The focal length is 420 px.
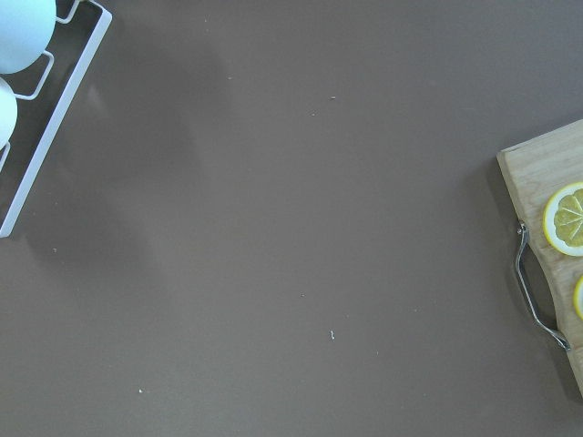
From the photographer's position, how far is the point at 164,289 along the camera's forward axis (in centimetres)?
38.6

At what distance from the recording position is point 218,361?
0.387 m

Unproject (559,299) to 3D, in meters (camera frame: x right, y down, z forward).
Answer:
(0.220, 0.064, 0.347)

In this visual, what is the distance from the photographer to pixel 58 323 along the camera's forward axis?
396mm

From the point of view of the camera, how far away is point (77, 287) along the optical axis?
0.391m

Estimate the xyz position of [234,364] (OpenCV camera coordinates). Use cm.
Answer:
(-5.2, 13.1, 38.6)

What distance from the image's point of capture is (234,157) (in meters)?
0.372

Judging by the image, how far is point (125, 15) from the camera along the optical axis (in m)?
0.368

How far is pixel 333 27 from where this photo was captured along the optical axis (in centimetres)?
35.6

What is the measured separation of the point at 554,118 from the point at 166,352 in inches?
15.50

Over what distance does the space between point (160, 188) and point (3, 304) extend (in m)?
0.191

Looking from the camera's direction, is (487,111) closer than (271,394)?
Yes

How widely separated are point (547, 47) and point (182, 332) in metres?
0.396

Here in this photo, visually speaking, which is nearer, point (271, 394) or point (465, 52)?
point (465, 52)

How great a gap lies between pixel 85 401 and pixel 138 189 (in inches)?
8.21

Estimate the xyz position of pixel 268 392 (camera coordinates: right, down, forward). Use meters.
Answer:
(-0.022, 0.157, 0.386)

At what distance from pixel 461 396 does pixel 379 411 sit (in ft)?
0.240

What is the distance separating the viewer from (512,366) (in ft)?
1.209

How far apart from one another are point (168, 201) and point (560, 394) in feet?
1.259

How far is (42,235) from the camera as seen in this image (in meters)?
0.390

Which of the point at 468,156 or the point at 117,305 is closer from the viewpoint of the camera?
the point at 468,156
